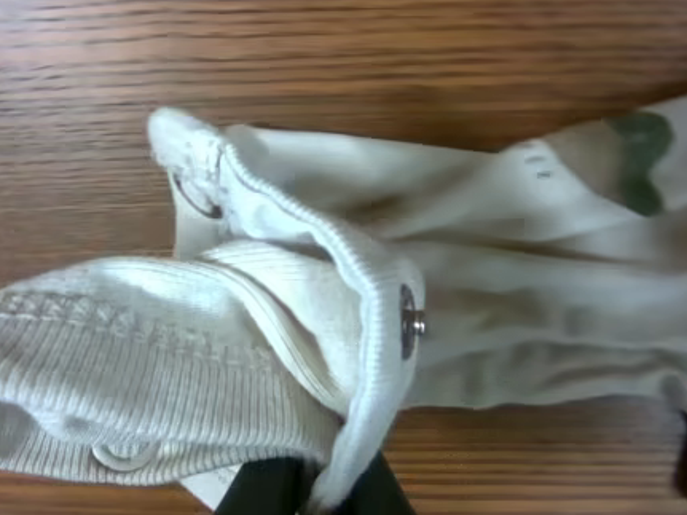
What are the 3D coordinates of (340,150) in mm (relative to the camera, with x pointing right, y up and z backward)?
(-1, 30, -144)

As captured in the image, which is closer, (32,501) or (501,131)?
(501,131)

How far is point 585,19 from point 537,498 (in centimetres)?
16.4

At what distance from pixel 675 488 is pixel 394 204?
0.155 meters

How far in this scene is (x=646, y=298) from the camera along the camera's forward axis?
0.155 m

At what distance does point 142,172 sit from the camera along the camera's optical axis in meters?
0.151

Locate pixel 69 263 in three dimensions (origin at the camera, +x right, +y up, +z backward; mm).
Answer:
(-87, -2, -160)

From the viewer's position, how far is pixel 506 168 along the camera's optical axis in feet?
0.464

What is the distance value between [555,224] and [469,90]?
4.4cm

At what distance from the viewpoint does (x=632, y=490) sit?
19.5 cm

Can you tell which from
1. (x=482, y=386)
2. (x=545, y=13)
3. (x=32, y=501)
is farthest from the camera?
(x=32, y=501)

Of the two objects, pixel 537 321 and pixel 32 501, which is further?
pixel 32 501

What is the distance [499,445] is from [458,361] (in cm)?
4.6

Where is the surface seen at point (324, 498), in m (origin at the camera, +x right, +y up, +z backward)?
(-0.003, -0.033, -0.071)

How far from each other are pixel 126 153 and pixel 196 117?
24 mm

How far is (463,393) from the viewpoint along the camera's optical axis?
0.171m

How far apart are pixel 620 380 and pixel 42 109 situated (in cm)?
19.3

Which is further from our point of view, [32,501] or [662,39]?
[32,501]

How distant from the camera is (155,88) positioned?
143 mm

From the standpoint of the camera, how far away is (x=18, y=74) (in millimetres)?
140

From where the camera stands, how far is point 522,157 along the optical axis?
14.1cm

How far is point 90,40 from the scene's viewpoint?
0.138 metres

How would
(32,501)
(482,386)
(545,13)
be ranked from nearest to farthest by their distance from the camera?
1. (545,13)
2. (482,386)
3. (32,501)
